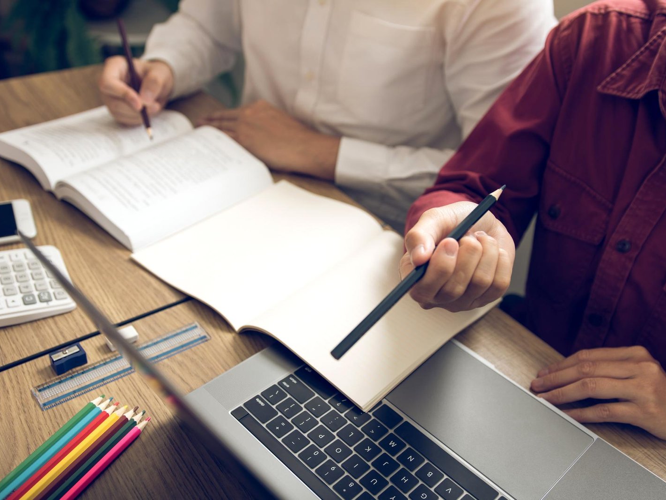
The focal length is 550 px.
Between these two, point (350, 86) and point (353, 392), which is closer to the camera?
point (353, 392)

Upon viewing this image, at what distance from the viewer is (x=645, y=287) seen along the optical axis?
743mm

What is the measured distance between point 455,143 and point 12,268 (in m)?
0.85

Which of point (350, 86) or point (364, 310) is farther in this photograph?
point (350, 86)

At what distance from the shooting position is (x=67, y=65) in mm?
1992

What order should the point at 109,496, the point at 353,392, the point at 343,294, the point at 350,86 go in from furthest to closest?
the point at 350,86, the point at 343,294, the point at 353,392, the point at 109,496

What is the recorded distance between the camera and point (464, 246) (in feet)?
1.83

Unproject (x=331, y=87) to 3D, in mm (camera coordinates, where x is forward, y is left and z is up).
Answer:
(1107, 4, 326)

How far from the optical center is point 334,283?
27.9 inches

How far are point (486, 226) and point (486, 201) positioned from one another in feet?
0.38

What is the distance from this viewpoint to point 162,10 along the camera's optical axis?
2.15 meters

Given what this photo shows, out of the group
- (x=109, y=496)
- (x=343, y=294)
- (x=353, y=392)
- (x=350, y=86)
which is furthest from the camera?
(x=350, y=86)

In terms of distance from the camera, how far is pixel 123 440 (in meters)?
0.52

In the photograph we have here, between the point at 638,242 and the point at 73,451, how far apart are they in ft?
2.32

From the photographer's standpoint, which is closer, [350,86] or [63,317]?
[63,317]

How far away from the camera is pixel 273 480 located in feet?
1.67

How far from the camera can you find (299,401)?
579 mm

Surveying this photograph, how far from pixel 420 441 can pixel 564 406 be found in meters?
0.18

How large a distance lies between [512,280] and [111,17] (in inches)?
68.0

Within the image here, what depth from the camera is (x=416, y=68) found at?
40.3 inches

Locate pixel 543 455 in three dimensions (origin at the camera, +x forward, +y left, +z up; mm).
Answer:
(549, -210, -204)

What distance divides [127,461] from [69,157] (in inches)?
22.2

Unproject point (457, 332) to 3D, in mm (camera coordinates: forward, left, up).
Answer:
(666, -150, -99)
